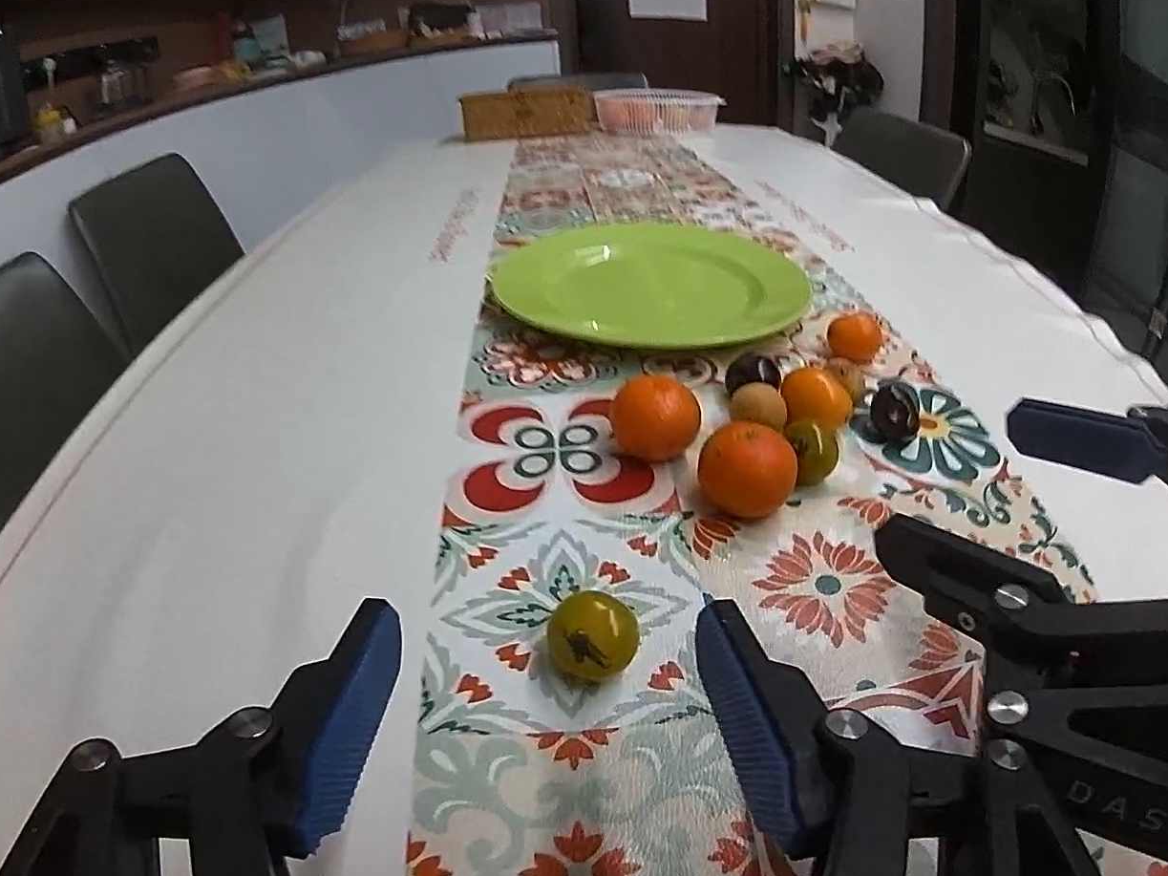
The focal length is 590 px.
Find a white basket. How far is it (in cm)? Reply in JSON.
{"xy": [621, 109], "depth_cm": 99.6}
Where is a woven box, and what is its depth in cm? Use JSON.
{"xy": [562, 109], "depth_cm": 100.0}
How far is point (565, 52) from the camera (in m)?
1.842
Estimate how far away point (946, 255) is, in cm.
48.8
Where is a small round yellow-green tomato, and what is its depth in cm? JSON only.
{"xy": [594, 630], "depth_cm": 17.0}
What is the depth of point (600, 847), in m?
0.138
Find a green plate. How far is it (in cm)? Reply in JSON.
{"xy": [642, 286], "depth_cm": 40.1}
